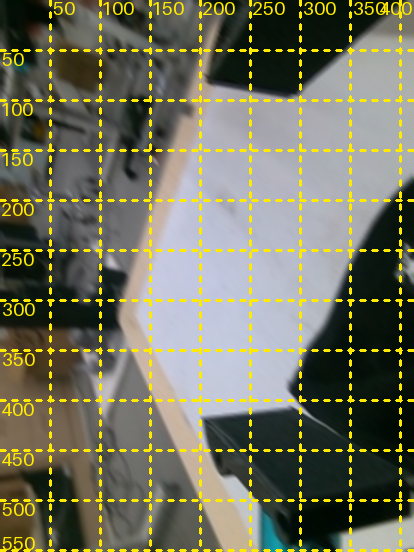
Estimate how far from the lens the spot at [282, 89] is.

Depth: 0.10 meters.

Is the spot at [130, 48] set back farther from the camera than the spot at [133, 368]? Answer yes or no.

Yes

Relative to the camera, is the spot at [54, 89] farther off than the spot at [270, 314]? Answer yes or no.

Yes

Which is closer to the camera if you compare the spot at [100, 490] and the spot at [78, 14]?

The spot at [78, 14], by the look of it.

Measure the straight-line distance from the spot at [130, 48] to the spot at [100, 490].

My estimate is 3.00 meters.

